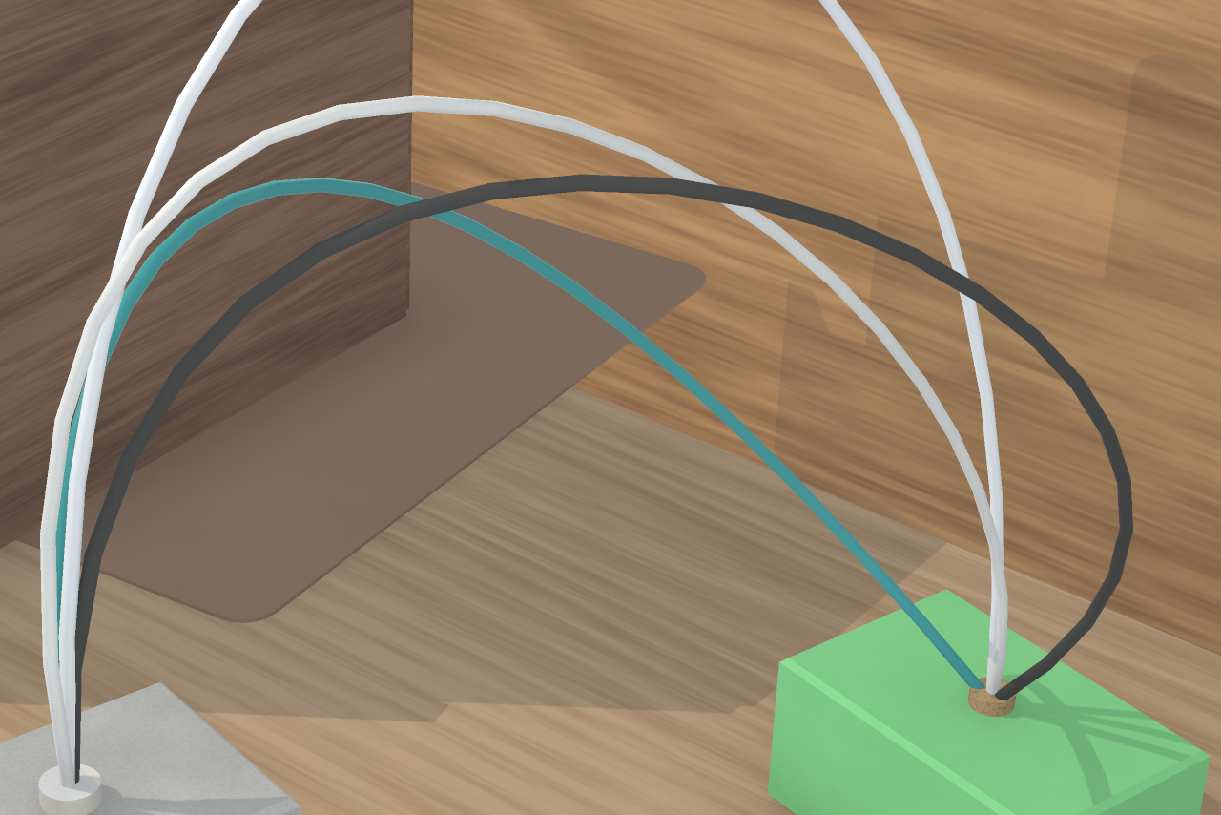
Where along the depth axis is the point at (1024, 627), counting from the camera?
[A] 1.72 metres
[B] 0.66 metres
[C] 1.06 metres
C
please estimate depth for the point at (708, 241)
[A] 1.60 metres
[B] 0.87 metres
A
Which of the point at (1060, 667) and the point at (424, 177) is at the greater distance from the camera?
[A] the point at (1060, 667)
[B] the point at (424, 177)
B
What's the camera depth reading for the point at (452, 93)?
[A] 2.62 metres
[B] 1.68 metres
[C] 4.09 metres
B
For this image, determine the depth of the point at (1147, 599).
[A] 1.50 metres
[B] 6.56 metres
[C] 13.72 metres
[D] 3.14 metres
A
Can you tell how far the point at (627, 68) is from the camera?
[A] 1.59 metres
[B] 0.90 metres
A
